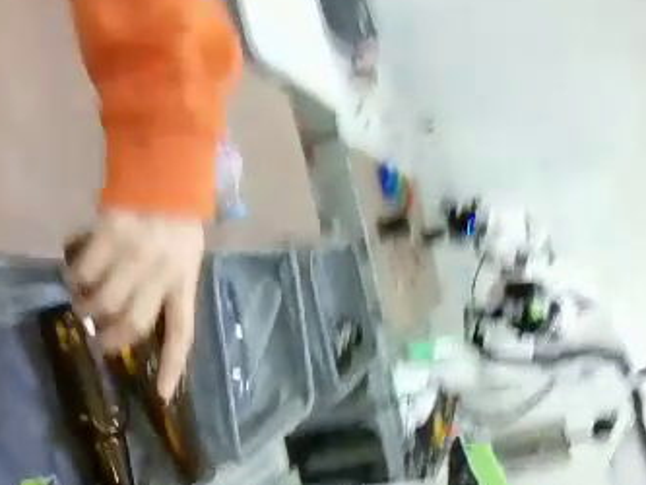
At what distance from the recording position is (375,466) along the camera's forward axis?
7.301ft

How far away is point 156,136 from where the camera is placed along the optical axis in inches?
18.35

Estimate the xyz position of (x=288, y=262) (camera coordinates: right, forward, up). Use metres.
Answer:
(-0.046, 0.927, -0.027)

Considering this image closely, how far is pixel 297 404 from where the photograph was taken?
2.946 ft

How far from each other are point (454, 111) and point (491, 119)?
0.195 m

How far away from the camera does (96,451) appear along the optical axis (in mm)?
549

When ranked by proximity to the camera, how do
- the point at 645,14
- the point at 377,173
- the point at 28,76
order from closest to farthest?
1. the point at 28,76
2. the point at 377,173
3. the point at 645,14

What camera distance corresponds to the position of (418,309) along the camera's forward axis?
2656 millimetres

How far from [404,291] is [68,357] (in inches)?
78.14

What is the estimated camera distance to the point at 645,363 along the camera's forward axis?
1068 millimetres

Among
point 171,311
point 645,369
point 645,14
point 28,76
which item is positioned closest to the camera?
point 171,311

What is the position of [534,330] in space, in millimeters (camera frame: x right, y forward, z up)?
(327, 1046, -131)

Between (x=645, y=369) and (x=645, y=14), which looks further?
(x=645, y=14)

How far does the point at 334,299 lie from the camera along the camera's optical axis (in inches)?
50.65

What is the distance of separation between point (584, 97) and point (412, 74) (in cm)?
91.0

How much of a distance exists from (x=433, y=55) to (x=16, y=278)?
11.003ft

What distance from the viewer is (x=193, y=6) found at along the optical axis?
1.595ft

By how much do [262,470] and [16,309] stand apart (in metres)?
0.772

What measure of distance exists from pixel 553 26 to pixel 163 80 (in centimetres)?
340.4

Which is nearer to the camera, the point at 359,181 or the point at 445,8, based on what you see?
the point at 359,181

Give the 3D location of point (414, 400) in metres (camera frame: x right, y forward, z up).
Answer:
(0.305, 2.249, -0.510)

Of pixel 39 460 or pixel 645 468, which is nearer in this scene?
pixel 39 460

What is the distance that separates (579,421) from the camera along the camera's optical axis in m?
2.786
